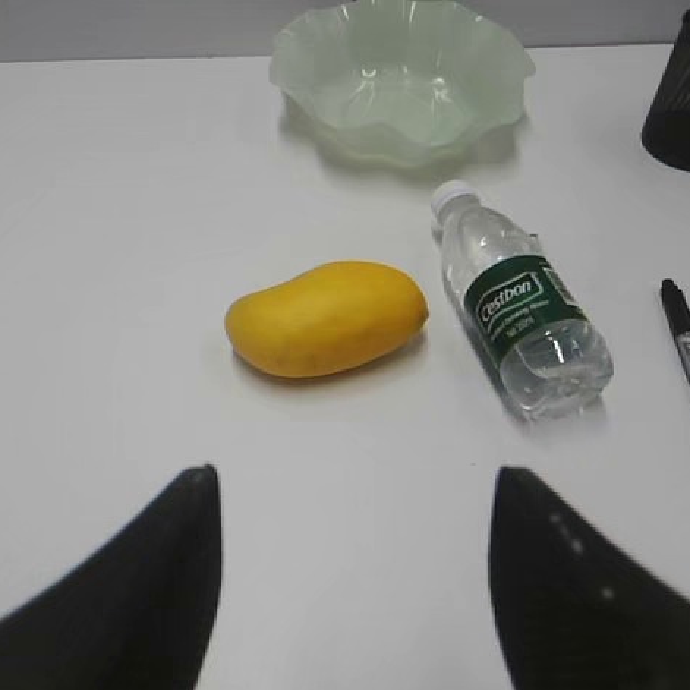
Q: How wide is the mango located at [327, 317] from the gripper's point of view? (in centimeters) A rough figure will do.
A: About 6cm.
Q: Length of the mango located at [327, 317] (longest side)? (in centimeters) A rough figure will do.
A: Roughly 11cm.
